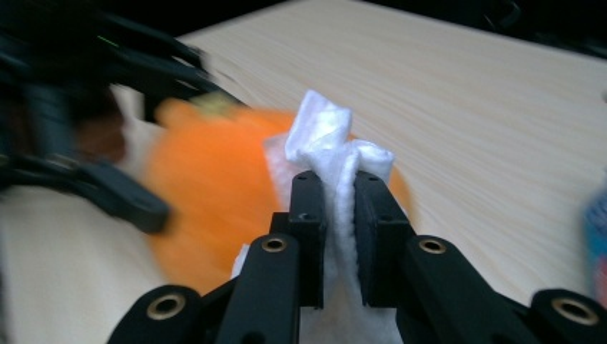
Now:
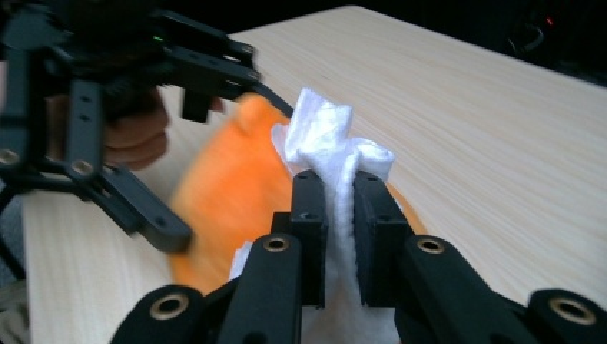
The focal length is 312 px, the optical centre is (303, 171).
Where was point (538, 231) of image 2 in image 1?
[501, 191]
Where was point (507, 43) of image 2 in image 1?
[484, 19]
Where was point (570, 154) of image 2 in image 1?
[533, 116]
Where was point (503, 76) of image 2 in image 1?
[469, 49]
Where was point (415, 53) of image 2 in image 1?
[384, 34]
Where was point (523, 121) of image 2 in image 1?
[488, 89]
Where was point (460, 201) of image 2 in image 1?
[426, 170]
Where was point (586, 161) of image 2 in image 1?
[547, 122]
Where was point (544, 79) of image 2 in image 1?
[510, 48]
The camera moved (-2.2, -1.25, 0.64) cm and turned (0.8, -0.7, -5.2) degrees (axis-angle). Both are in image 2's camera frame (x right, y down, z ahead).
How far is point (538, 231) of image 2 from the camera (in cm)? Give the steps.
Same point in image 1: (501, 191)
Lens distortion: small
Without the rotation = (501, 191) rotated by (-0.8, 0.7, 5.2) degrees = (504, 214)
Disparity in x = 504 − 538 = -34 px
Pixels from centre = 504 − 303 = 201 px
Depth = (focal length × move right − pixels from centre × move ahead) ÷ disparity = (312 × (-2.2) − 201 × 0.64) ÷ (-34) = (-686.4 − 128.64) ÷ (-34) = -815.04 ÷ (-34) = 24.0 cm
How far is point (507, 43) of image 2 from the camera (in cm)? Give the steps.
Same point in image 1: (484, 19)
Lens distortion: small
Without the rotation = (484, 19) rotated by (-0.8, 0.7, 5.2) degrees = (501, 40)
Disparity in x = 501 − 507 = -6 px, too small to triangulate
Estimated depth ≈ 140.0 cm
